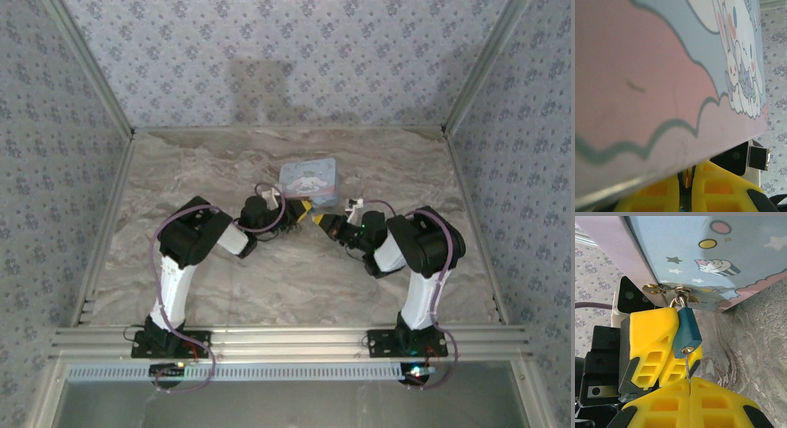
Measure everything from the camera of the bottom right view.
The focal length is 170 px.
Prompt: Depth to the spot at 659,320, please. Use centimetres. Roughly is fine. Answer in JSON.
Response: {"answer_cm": 10}

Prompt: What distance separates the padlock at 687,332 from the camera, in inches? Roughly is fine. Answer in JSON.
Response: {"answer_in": 4}

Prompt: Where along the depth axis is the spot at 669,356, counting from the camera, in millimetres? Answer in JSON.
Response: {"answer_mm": 115}

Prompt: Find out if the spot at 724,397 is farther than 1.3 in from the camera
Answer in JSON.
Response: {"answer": true}

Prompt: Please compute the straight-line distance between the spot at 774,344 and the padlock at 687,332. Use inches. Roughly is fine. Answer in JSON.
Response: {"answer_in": 3}

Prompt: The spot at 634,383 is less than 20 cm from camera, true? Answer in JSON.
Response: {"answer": true}

